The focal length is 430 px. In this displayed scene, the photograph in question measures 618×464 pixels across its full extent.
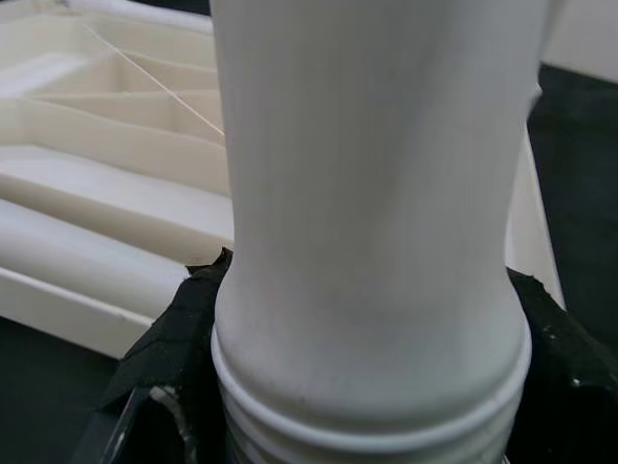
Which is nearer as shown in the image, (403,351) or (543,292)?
(403,351)

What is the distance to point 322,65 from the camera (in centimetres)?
4.8

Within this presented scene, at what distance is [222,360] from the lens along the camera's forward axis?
6.3 centimetres

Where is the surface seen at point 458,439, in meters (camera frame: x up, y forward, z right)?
(-0.027, 0.056, 0.020)

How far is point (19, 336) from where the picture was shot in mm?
176

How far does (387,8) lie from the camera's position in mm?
45

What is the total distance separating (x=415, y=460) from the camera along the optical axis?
5.5 centimetres

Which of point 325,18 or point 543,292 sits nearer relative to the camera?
point 325,18

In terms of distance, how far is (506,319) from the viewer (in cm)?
6.0

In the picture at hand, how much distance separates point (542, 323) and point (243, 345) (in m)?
0.047

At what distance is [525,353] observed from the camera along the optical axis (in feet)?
0.205

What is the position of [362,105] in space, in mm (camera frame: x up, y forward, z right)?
(15, 49, 6)

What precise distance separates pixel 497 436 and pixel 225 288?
0.044 meters

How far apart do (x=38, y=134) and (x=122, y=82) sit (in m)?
0.085

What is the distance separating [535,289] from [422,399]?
0.035m

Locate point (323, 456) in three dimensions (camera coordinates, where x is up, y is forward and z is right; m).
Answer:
(-0.029, 0.056, 0.002)

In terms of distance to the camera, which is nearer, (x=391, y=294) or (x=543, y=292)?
(x=391, y=294)

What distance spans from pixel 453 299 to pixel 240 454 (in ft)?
0.127

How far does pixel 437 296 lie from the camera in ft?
0.176

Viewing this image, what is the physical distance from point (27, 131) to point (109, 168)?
56mm

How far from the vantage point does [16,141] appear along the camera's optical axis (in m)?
0.252
